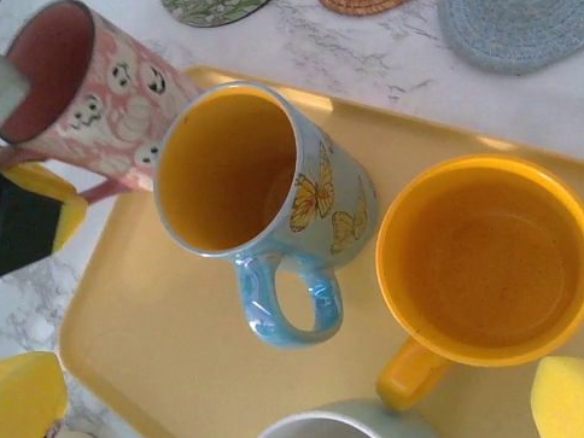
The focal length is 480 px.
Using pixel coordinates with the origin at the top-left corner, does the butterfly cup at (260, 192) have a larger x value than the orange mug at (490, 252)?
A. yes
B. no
B
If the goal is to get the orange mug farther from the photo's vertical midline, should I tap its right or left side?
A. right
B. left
B
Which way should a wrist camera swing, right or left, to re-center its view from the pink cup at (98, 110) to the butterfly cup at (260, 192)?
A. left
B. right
B
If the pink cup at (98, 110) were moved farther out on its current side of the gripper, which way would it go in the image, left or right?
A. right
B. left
B
